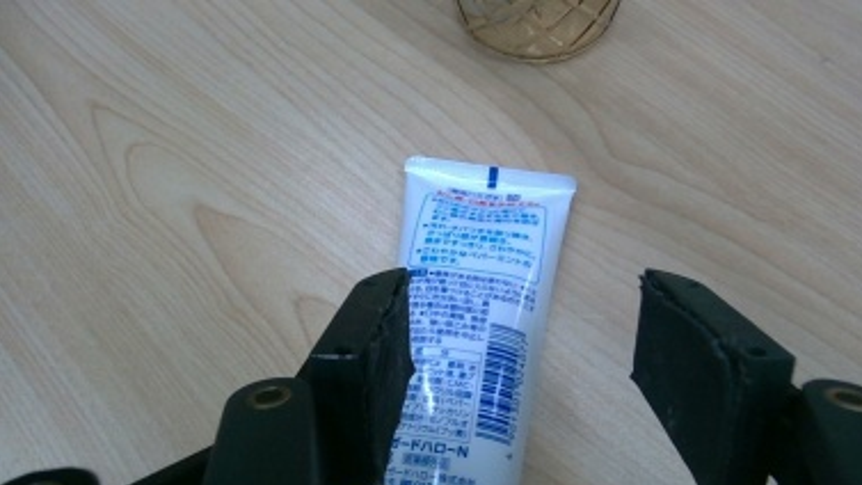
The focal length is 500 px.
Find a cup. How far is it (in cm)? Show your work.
Location: (540, 28)
Edges: (467, 32), (602, 32)
Size in the image = 602 - 467 = 135 px
Physical size ~ 5.5 cm
Depth = focal length * physical size / size in the image = 500 * 5.5 / 135 = 20.4 cm
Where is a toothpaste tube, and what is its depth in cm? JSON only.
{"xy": [483, 264], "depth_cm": 16.6}
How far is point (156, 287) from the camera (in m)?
0.17
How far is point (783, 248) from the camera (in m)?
0.17
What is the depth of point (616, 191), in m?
0.18
